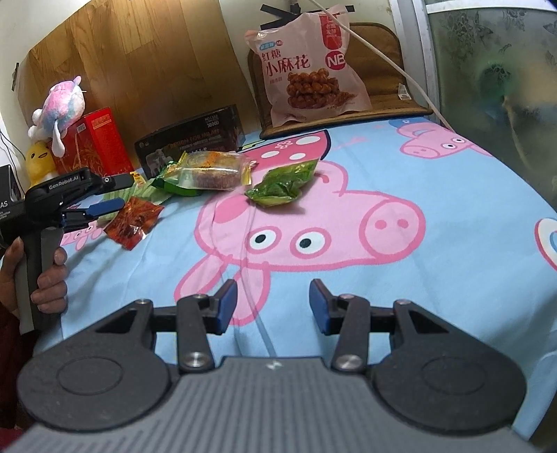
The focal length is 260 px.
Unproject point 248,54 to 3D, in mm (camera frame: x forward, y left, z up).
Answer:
(510, 51, 393)

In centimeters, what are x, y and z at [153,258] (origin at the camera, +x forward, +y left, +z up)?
(24.8, 12.0, -3.4)

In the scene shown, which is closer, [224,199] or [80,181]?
[80,181]

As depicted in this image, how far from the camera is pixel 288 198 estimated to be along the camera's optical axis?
25.4 centimetres

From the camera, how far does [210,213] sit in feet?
0.933

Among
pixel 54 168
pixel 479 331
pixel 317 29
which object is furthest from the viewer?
pixel 54 168

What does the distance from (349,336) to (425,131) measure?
0.386m

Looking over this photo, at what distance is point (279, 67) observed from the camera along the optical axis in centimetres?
46.0

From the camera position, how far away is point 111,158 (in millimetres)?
543

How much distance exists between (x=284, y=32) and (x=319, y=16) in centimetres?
8.3

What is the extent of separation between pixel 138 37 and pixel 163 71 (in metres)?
0.125

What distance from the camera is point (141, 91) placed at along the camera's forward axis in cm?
53.5

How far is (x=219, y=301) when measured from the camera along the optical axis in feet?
0.325

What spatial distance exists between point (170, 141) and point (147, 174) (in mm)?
90

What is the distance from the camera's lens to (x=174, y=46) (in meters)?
0.474

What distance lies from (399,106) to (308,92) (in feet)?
0.684

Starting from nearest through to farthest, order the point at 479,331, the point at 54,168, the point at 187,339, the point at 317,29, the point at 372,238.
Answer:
1. the point at 187,339
2. the point at 479,331
3. the point at 372,238
4. the point at 317,29
5. the point at 54,168

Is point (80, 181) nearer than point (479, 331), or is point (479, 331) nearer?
point (479, 331)

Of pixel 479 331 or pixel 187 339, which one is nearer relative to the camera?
pixel 187 339

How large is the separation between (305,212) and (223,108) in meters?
0.287

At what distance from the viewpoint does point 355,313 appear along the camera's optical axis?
80 mm

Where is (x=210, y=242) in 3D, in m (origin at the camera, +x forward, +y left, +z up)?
(0.244, 0.058, -0.017)

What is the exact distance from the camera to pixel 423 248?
169 millimetres
